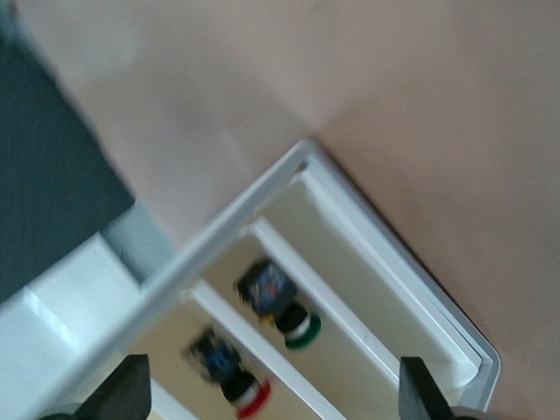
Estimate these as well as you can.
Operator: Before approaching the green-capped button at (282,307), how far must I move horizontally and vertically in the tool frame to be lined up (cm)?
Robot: 0.6 cm to the left, 2.6 cm down.
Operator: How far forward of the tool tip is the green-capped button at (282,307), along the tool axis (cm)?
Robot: 18.3 cm.
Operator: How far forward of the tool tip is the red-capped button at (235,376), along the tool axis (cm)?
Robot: 17.7 cm.
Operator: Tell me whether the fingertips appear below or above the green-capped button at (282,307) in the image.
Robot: Below.
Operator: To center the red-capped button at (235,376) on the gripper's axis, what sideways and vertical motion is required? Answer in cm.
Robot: 4.5 cm to the left, 8.4 cm down.
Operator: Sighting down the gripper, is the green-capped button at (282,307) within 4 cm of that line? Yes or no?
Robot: Yes.
